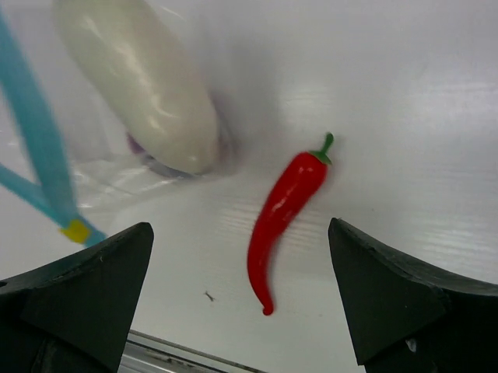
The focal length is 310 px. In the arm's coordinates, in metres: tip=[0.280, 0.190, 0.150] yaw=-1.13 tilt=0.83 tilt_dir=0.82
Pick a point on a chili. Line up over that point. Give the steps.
Chili: at (283, 207)
Spot straight below the gripper: (291, 198)
Error right in the picture ≈ -0.007 m
Error up in the picture ≈ -0.007 m
Picture right, in the arm's axes = (cos(yaw), sin(yaw)) = (cos(-1.13), sin(-1.13)) = (0.427, -0.904)
Picture up, in the arm's axes = (-sin(yaw), cos(yaw)) = (0.904, 0.427)
Move = error right × picture right + error up × picture up = -0.007 × (0.427, -0.904) + (-0.007) × (0.904, 0.427) = (-0.009, 0.003) m
New position = tip + move = (0.280, 0.190) + (-0.009, 0.003) = (0.271, 0.193) m
Length of the move = √((-0.009)² + 0.003²) = 0.009 m
Lined up before moving (within 0.02 m)? 0.009 < 0.02, so yes
